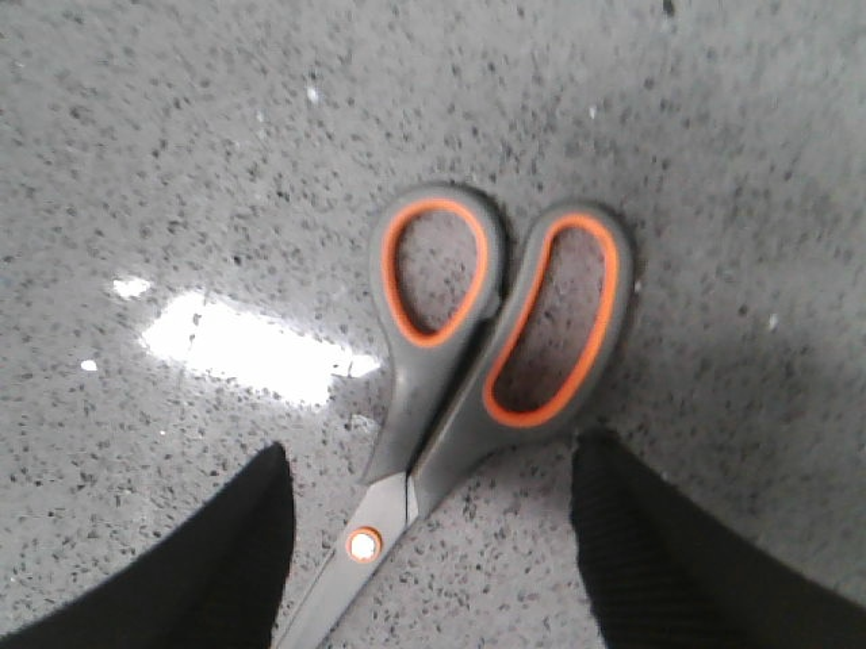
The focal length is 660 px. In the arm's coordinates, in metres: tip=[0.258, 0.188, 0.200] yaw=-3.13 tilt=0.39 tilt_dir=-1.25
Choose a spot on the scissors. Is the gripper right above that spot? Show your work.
Scissors: at (447, 422)
Going straight down, the gripper lands at: (473, 417)
Offset right in the picture ≈ -0.008 m
Offset up in the picture ≈ -0.002 m
Picture right, in the arm's axes = (cos(yaw), sin(yaw)) = (cos(-3.13), sin(-3.13)) = (-1.000, -0.012)
Picture up, in the arm's axes = (-sin(yaw), cos(yaw)) = (0.012, -1.000)
Move = offset right × picture right + offset up × picture up = -0.008 × (-1.000, -0.012) + (-0.002) × (0.012, -1.000) = (0.008, 0.002) m
New position = tip + move = (0.258, 0.188) + (0.008, 0.002) = (0.266, 0.190) m
Distance to move = √(0.008² + 0.002²) = 0.008 m
Lined up (within 0.02 m)? 0.008 < 0.02, so yes
